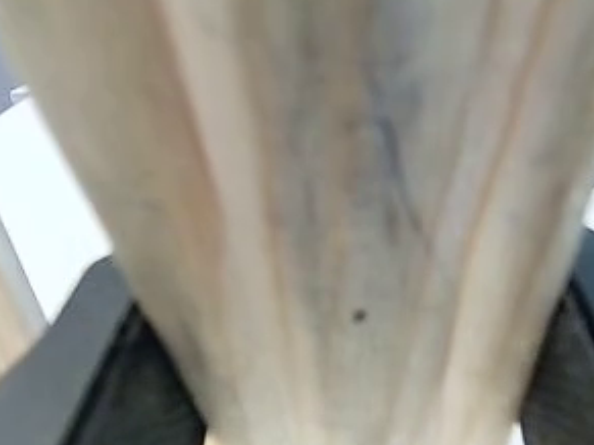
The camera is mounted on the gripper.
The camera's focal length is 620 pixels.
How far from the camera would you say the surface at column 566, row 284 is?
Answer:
67 millimetres.
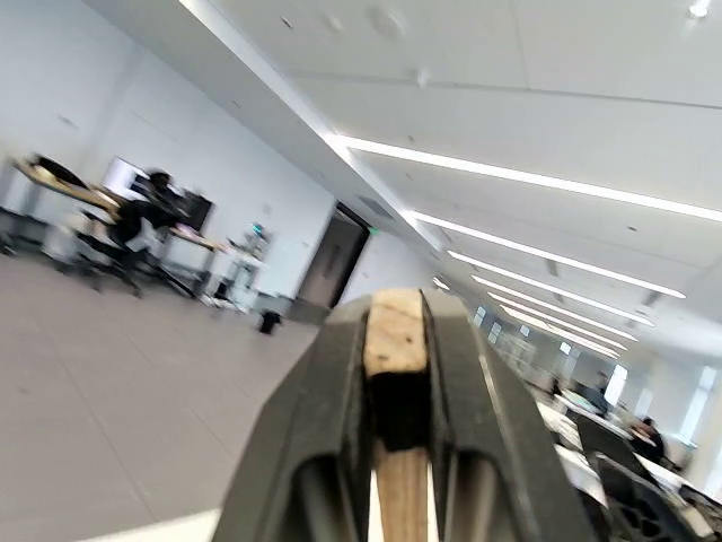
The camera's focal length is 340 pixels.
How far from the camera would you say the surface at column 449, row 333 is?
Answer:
67 millimetres.
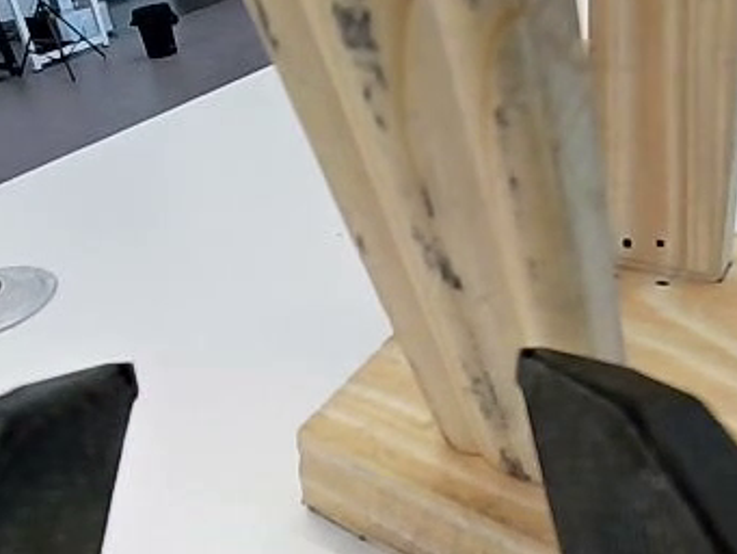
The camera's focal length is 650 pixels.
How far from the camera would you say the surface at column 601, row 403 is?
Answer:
75 millimetres.
